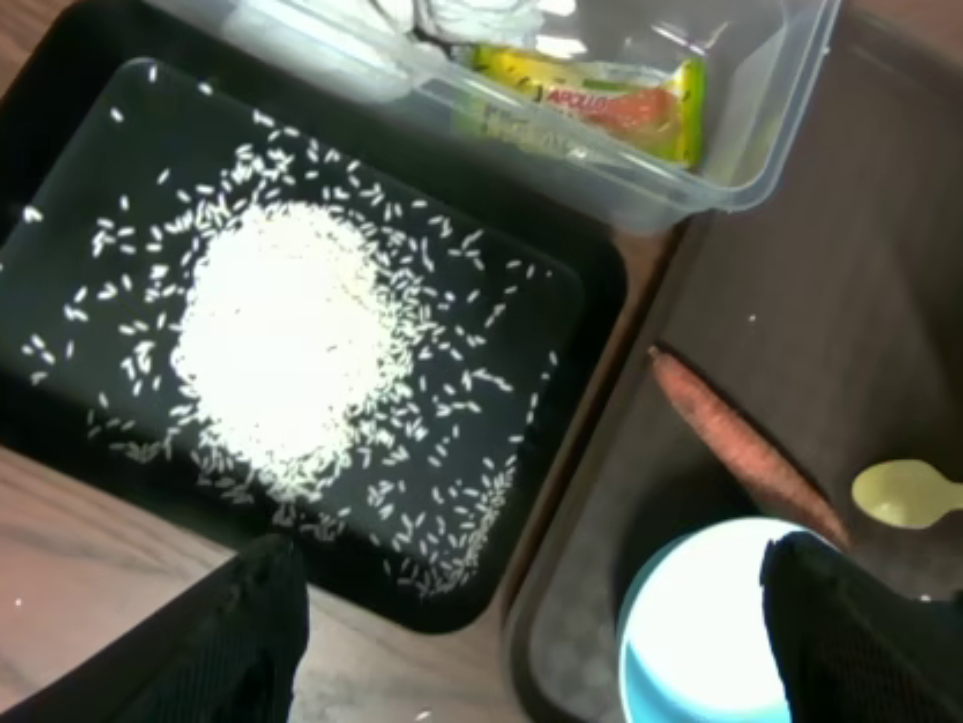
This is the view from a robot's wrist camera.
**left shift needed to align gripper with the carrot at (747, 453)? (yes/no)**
no

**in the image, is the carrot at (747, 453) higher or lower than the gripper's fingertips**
higher

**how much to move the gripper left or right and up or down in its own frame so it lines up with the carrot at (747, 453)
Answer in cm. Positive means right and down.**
10.3, 14.6

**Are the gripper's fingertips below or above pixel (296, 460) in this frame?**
below

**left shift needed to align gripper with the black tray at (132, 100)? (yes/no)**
yes

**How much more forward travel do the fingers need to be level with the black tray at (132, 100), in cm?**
28.6

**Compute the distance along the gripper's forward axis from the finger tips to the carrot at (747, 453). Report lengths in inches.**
8.6

